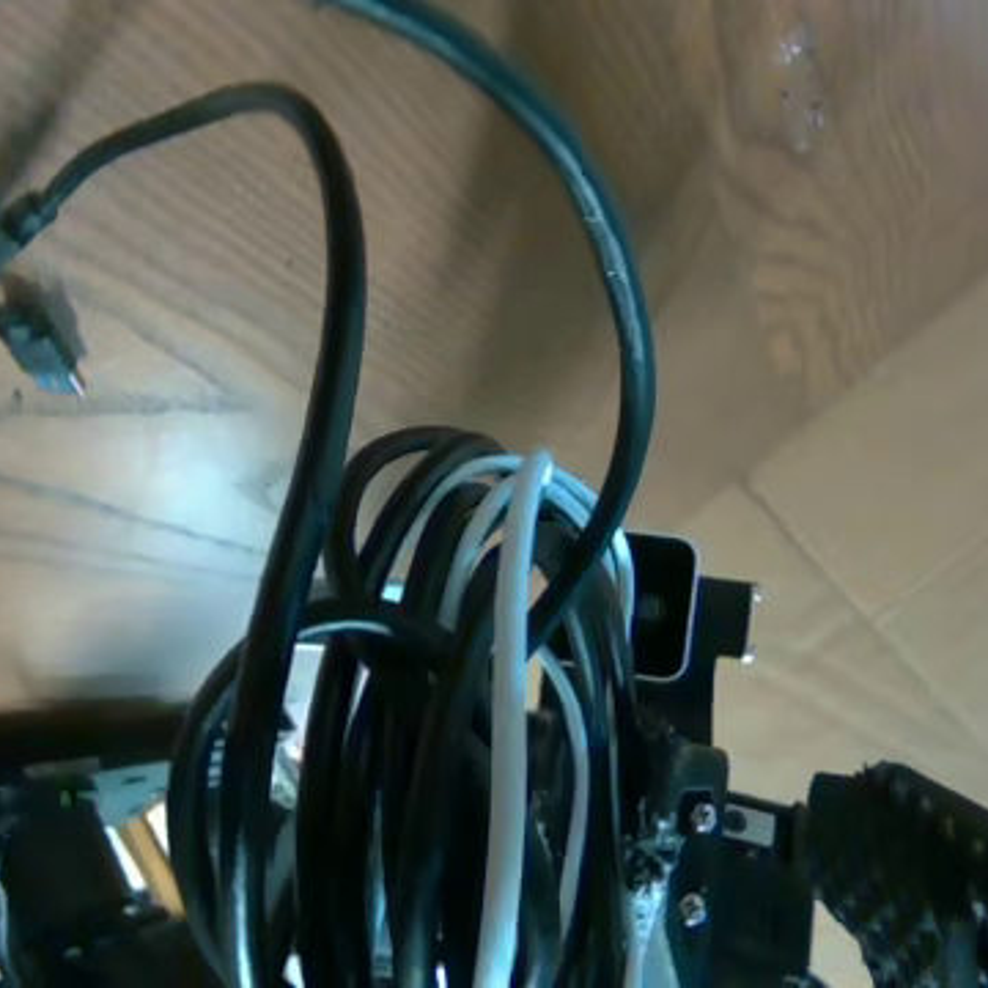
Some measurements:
The horizontal and vertical correction to target the black plug located at (37, 325) is 10 cm to the left and 1 cm up.
Moving straight along its axis, the tool tip reaches the level of the black plug located at (37, 325) after 16 cm.
